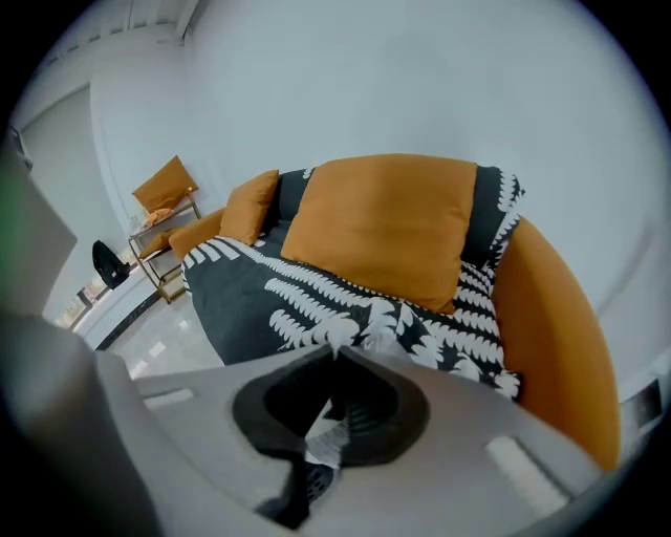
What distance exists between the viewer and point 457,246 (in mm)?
294

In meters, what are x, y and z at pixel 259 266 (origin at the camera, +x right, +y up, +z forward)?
(-0.283, 0.009, 0.561)

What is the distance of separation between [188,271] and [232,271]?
1.436 feet

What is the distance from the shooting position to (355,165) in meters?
0.438

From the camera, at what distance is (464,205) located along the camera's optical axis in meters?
0.298

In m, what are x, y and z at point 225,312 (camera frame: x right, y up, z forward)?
(-0.328, -0.128, 0.414)

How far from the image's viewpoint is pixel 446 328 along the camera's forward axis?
0.267 m

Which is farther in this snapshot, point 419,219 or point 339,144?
point 339,144

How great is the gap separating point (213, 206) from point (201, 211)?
14.0 centimetres

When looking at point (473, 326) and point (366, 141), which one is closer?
point (473, 326)

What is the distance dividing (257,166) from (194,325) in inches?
46.42

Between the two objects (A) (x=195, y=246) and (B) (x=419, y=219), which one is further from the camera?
(A) (x=195, y=246)

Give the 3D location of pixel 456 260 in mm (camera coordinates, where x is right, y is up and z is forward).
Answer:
(262, 19, 292)

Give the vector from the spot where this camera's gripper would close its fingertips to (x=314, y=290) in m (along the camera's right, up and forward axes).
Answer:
(-0.048, -0.001, 0.306)

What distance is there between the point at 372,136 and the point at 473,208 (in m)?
0.434

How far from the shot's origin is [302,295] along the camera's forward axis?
0.404 meters

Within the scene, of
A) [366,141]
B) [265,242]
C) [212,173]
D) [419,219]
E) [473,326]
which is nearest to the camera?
[473,326]

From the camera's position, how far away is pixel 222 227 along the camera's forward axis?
3.015ft

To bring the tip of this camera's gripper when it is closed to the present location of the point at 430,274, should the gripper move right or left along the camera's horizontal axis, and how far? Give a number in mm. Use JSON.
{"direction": "right", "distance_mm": 213}

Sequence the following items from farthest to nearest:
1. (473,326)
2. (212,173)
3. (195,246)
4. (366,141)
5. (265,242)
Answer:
(212,173) → (195,246) → (265,242) → (366,141) → (473,326)

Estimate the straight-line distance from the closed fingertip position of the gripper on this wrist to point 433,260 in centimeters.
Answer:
31.1

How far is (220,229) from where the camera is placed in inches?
37.37

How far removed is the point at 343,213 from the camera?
44.3cm

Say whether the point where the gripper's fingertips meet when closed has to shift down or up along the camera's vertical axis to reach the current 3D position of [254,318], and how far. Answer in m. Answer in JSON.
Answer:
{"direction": "down", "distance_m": 0.074}

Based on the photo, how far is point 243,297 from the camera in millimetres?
442

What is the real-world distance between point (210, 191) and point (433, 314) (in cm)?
210.9

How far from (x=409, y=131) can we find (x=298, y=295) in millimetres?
642
